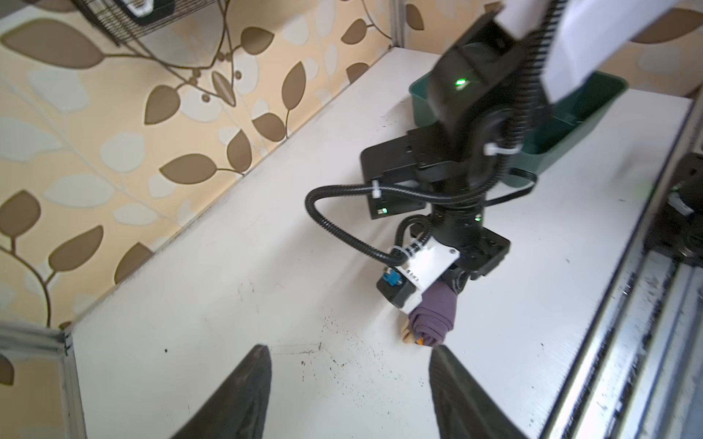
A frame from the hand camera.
the spot at (473, 52) depth from viewpoint ... 18.4 cm
the spot at (521, 403) range from camera ... 29.5 cm
true distance the spot at (80, 376) to the spot at (104, 244) ... 23.2 cm
camera distance difference the spot at (104, 244) vs the spot at (80, 376) ... 7.0 cm
point-to-point distance the spot at (112, 384)–the spot at (521, 403) ... 63.9 cm
the spot at (112, 384) observed depth ... 42.5 cm
deeper of the spot at (256, 34) and the spot at (262, 349) ... The spot at (256, 34)
